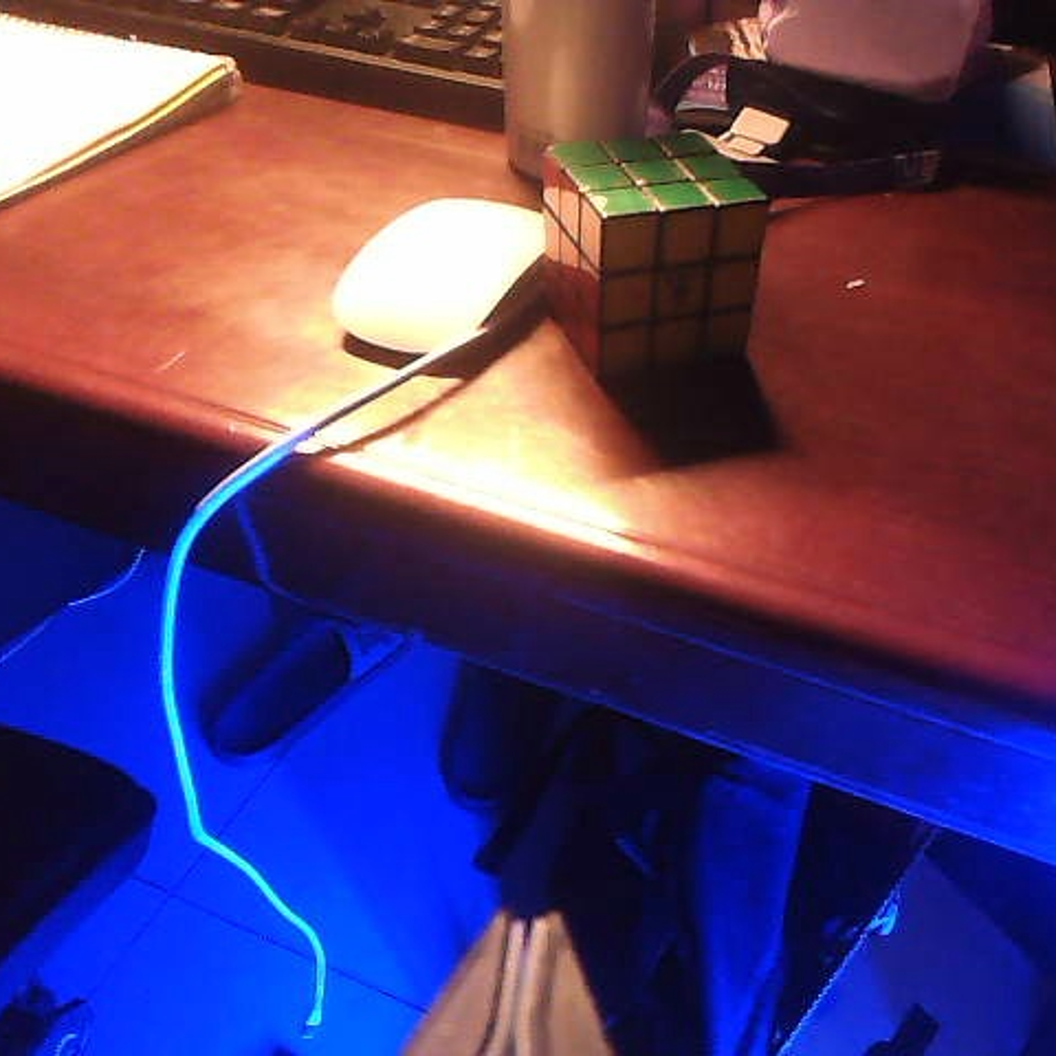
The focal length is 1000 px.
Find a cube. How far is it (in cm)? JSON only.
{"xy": [654, 221], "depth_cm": 30.7}
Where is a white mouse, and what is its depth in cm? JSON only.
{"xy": [419, 291], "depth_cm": 35.3}
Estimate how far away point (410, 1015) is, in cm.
91.7
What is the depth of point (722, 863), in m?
0.672
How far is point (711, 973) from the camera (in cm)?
61.9
